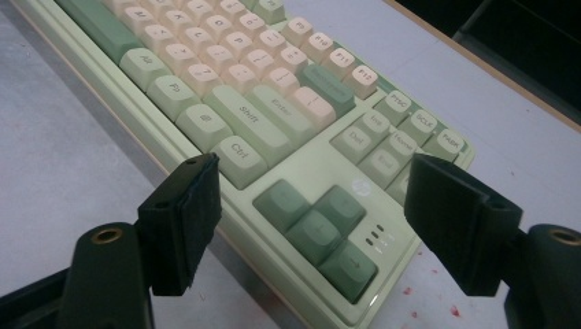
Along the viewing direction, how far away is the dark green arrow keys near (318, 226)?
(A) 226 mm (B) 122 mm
B
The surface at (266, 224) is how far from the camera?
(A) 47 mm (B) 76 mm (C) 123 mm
C
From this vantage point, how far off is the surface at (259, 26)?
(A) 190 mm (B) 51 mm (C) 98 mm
A
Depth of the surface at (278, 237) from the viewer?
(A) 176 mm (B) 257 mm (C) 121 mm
C
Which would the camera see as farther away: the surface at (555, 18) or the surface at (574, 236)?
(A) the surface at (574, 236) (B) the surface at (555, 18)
B
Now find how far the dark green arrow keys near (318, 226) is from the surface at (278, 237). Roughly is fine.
17 mm
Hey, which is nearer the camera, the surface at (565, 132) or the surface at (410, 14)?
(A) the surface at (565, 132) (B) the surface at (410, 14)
A
